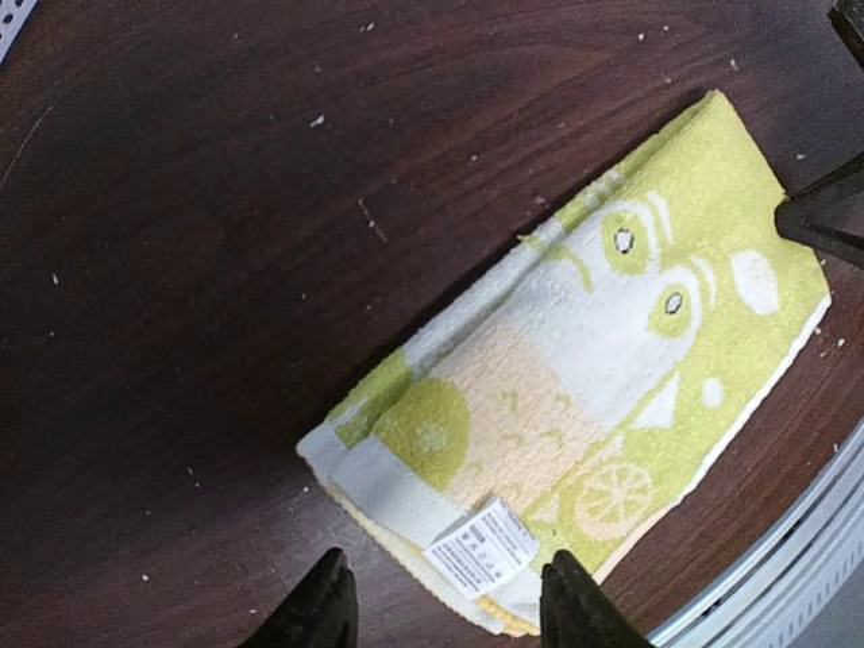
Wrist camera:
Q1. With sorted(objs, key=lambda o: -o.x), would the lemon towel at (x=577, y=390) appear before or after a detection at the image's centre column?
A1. before

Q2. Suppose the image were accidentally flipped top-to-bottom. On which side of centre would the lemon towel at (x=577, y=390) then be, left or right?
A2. right

